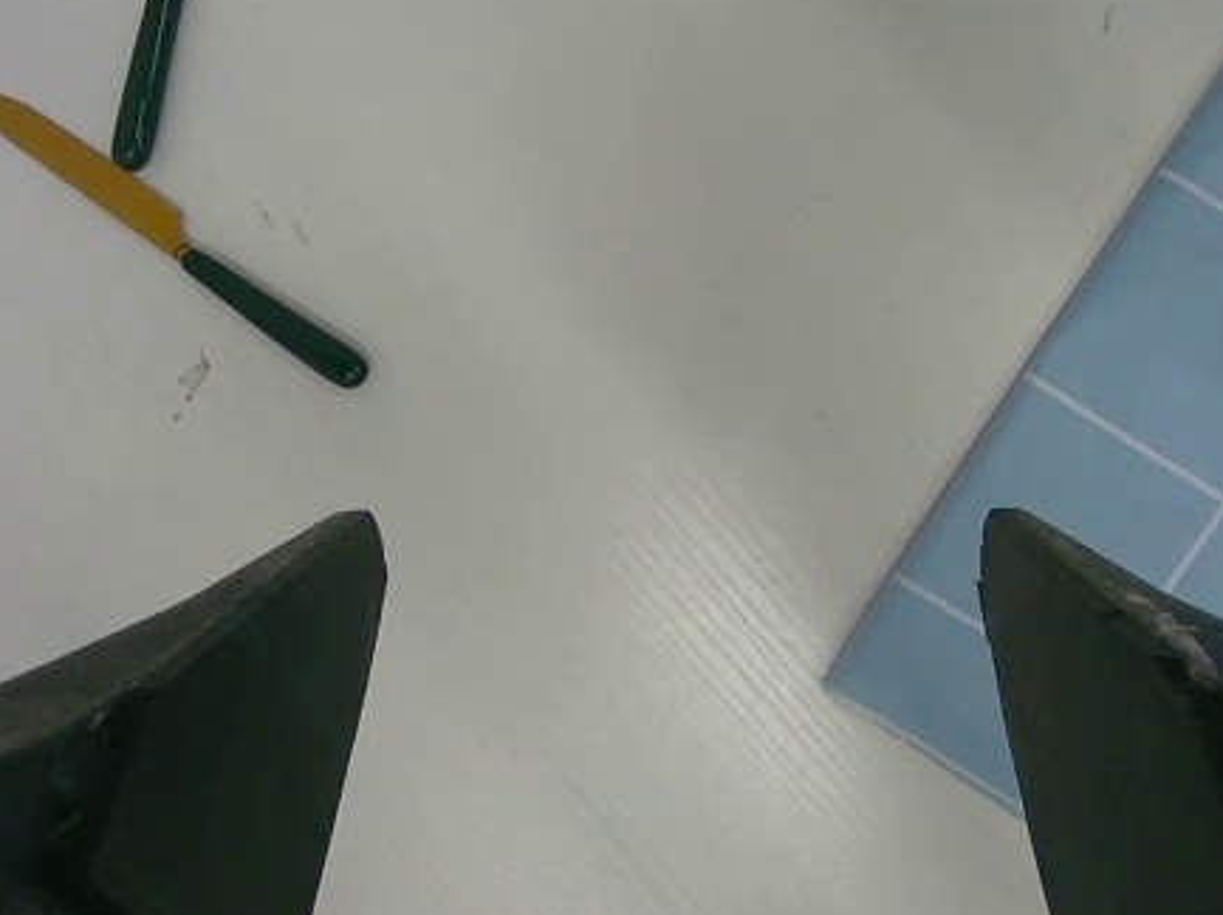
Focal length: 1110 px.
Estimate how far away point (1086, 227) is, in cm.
37.9
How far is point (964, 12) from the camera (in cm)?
38.2
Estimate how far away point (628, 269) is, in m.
0.40
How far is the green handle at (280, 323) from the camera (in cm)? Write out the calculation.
Physical size ≈ 8.5 cm
Edge pixels: (181, 258), (365, 380)
Size in pixels = √((365 - 181)² + (380 - 258)²) = 221 px
Depth = focal length · physical size / size in pixels = 1110 · 8.5 / 221 = 42.7 cm
